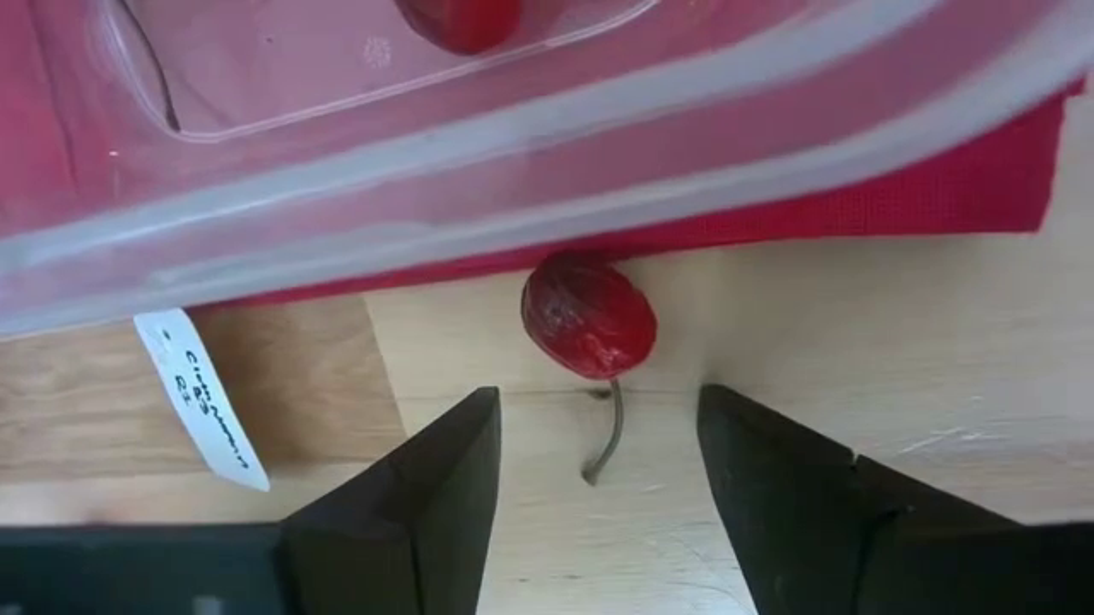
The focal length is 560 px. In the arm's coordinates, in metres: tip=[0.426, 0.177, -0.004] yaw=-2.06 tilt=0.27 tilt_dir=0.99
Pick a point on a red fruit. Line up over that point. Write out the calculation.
Red fruit: at (469, 26)
Where the gripper would land: (605, 393)
Error right in the picture ≈ -0.022 m
Error up in the picture ≈ 0.067 m
Picture right, in the arm's axes = (cos(yaw), sin(yaw)) = (cos(-2.06), sin(-2.06)) = (-0.470, -0.883)
Picture up, in the arm's axes = (-sin(yaw), cos(yaw)) = (0.883, -0.470)
Move = error right × picture right + error up × picture up = -0.022 × (-0.470, -0.883) + 0.067 × (0.883, -0.470) = (0.070, -0.012) m
Goal = tip + move = (0.426, 0.177) + (0.070, -0.012) = (0.496, 0.165) m
Length of the move = √(0.070² + (-0.012)²) = 0.071 m
Lined up already (within 0.02 m)? 0.071 ≥ 0.02, so no
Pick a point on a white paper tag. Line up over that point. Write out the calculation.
White paper tag: at (164, 327)
Where the gripper would land: (605, 393)
Error right in the picture ≈ -0.101 m
Error up in the picture ≈ 0.009 m
Picture right, in the arm's axes = (cos(yaw), sin(yaw)) = (cos(-2.06), sin(-2.06)) = (-0.470, -0.883)
Picture up, in the arm's axes = (-sin(yaw), cos(yaw)) = (0.883, -0.470)
Move = error right × picture right + error up × picture up = -0.101 × (-0.470, -0.883) + 0.009 × (0.883, -0.470) = (0.055, 0.085) m
Goal = tip + move = (0.426, 0.177) + (0.055, 0.085) = (0.481, 0.262) m
Length of the move = √(0.055² + 0.085²) = 0.101 m
Lined up already (within 0.02 m)? 0.101 ≥ 0.02, so no
